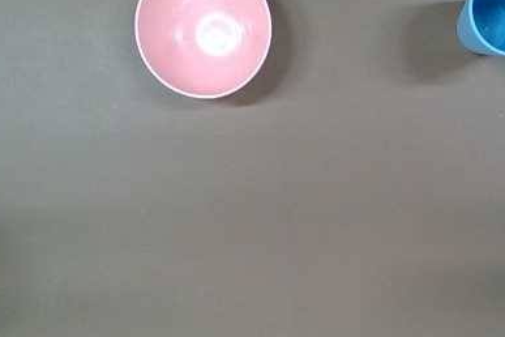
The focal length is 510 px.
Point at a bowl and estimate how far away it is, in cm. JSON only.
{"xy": [204, 18], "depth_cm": 53.8}
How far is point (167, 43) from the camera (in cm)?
53.2
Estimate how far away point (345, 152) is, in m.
0.564
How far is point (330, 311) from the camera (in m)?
0.592
